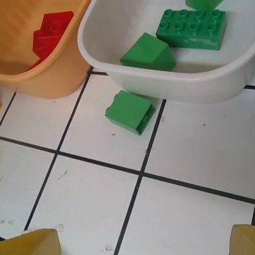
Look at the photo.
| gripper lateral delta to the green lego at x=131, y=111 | 0.8 cm to the left |
